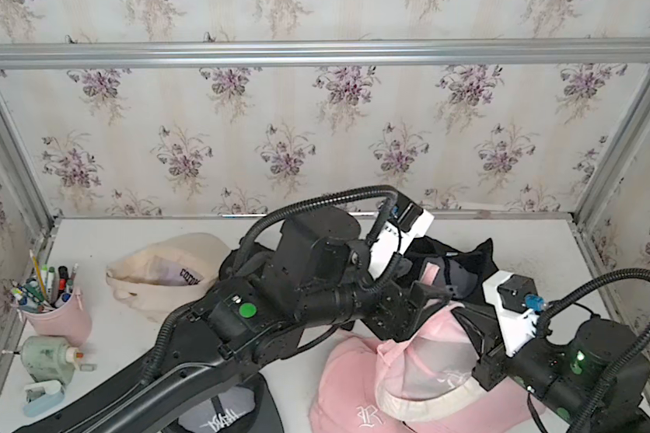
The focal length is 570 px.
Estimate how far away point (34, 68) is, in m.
1.010
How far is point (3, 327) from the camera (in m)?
1.118
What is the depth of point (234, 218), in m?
1.279
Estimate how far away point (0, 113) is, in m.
1.044
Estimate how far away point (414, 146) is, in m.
1.169
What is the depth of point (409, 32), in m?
0.982
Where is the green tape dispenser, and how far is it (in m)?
(48, 359), 0.925 m
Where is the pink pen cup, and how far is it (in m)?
(48, 299), 0.990 m
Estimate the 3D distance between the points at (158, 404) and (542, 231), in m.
1.037
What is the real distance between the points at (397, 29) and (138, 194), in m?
0.628
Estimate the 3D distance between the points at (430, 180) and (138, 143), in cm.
62.2
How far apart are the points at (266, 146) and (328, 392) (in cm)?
52.9
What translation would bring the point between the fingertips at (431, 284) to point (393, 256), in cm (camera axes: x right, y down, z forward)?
-4.5, -3.4, 0.1
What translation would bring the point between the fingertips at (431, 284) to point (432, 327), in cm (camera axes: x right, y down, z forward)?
1.9, 5.8, 7.8
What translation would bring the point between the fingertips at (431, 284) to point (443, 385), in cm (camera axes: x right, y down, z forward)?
4.8, 14.6, 13.6
